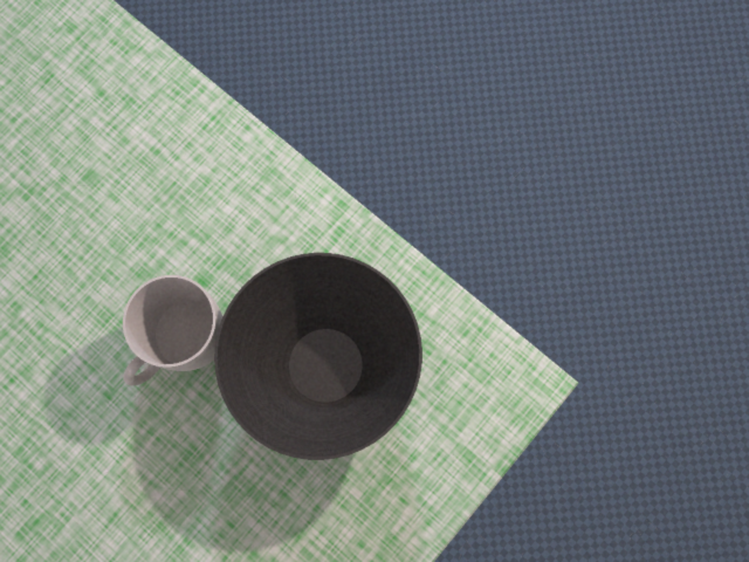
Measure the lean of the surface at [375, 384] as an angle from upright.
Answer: 35°
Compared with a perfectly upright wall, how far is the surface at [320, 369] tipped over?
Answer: 90°
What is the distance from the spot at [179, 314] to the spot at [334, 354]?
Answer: 16.5 cm
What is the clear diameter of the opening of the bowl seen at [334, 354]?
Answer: 18.4 cm
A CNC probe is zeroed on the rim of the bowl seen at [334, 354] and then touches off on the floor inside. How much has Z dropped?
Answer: 9.5 cm
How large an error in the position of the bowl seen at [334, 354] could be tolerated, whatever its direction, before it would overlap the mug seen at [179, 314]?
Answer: 0.7 cm
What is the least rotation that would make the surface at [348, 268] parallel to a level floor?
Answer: 68°
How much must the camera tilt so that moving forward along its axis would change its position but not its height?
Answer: 78°
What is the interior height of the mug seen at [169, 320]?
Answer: 8.5 cm
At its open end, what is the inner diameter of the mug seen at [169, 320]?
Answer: 8.2 cm
